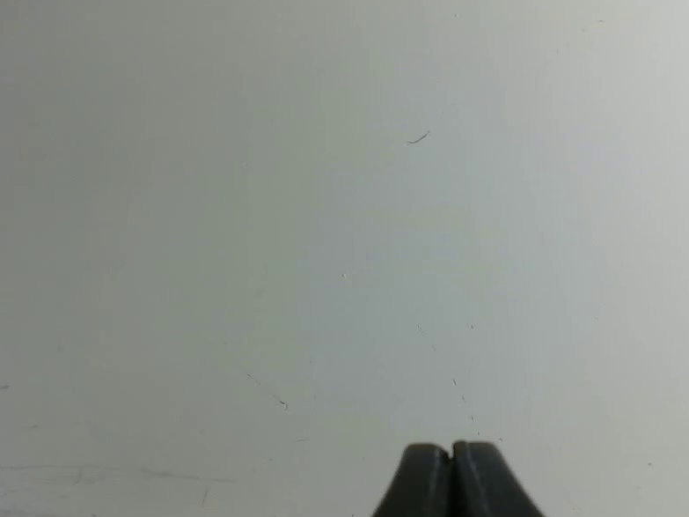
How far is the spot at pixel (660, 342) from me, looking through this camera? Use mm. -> About 731 mm
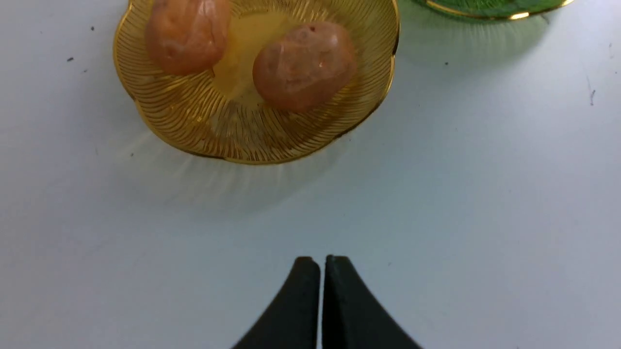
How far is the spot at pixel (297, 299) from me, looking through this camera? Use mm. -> About 90 mm
